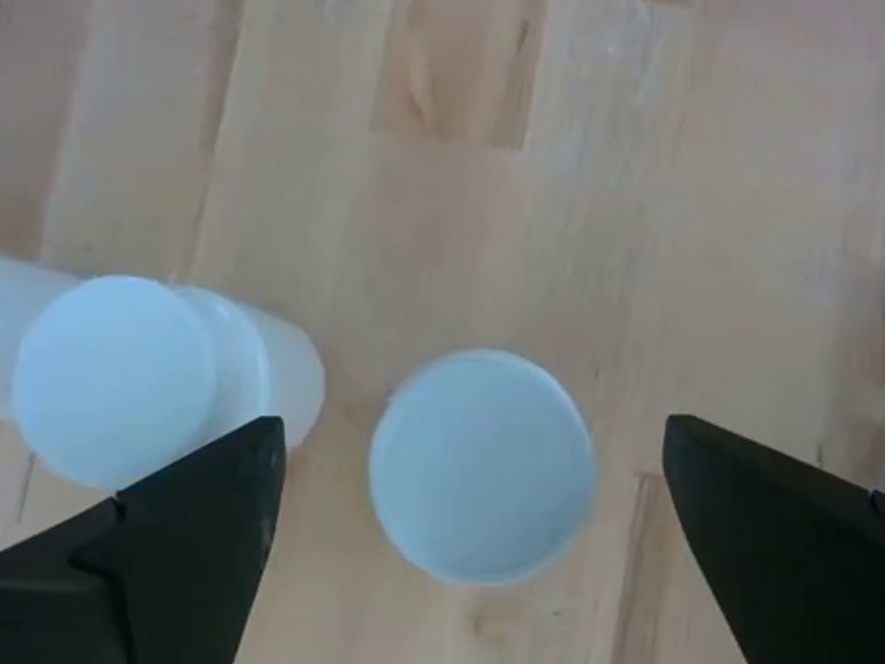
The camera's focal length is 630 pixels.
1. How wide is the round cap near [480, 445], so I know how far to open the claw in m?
0.035 metres
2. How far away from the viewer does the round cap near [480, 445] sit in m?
0.099 metres
